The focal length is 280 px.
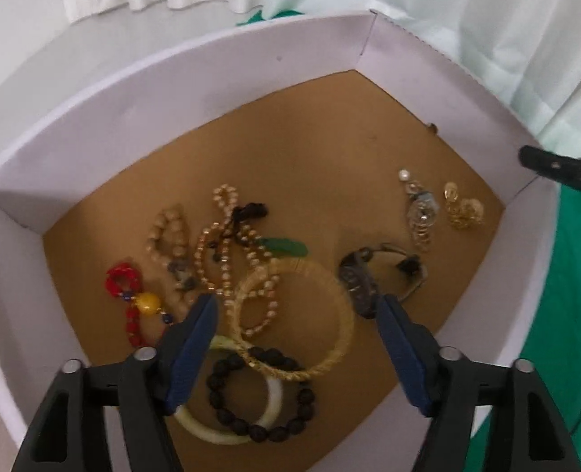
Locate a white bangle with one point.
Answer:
(206, 431)

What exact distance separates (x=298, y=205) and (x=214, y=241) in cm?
7.7

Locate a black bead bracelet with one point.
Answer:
[262, 395]

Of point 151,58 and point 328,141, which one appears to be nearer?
point 151,58

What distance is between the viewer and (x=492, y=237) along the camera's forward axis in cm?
25.4

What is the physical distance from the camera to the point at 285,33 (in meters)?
0.220

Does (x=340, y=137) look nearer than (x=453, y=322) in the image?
No

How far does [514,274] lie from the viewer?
6.04 inches

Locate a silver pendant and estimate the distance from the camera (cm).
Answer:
(420, 212), 24.2 cm

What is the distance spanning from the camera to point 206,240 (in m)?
0.204

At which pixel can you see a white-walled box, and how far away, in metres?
(209, 77), 0.211 metres

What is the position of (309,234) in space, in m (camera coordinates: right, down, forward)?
(0.015, -0.001, 0.222)

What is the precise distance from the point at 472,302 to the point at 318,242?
0.467ft

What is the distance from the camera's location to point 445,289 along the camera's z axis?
0.219 meters

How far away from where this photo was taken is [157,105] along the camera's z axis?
0.195 m

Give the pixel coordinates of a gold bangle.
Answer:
(346, 324)

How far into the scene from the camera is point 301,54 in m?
0.262

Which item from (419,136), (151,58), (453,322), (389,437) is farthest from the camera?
(419,136)

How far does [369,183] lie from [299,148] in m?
0.076

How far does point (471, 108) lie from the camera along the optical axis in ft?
0.821

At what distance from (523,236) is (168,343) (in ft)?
0.872

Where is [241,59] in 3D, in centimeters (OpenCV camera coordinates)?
(-4.6, -16.4, 21.8)
